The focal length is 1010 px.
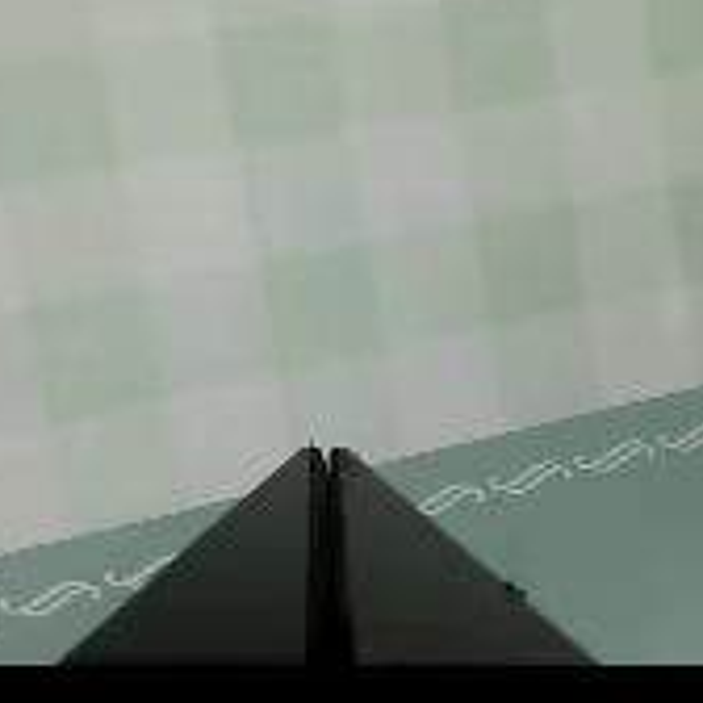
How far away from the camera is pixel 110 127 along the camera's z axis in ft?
1.061

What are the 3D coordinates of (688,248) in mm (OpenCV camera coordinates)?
(126, -38, 376)

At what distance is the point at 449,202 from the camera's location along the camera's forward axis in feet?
1.158

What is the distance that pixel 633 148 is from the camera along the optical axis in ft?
1.205

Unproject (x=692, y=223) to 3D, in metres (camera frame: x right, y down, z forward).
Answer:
(0.127, -0.048, 0.376)

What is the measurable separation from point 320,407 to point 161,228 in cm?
8.2

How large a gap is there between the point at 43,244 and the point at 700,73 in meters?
0.243

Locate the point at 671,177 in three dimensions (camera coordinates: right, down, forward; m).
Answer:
(0.118, -0.064, 0.372)

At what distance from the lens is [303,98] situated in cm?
33.7

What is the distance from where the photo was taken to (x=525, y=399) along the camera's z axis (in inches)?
14.44

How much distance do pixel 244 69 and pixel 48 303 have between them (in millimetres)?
101

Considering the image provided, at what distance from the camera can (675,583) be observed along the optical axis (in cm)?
38.9

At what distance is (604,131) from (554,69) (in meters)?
0.029

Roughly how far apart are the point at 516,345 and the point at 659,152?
0.089 m

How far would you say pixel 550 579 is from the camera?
376 millimetres

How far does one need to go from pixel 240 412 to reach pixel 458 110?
12.9 centimetres

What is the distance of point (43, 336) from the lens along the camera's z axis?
32.5 centimetres

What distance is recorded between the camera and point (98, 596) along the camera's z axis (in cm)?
33.7
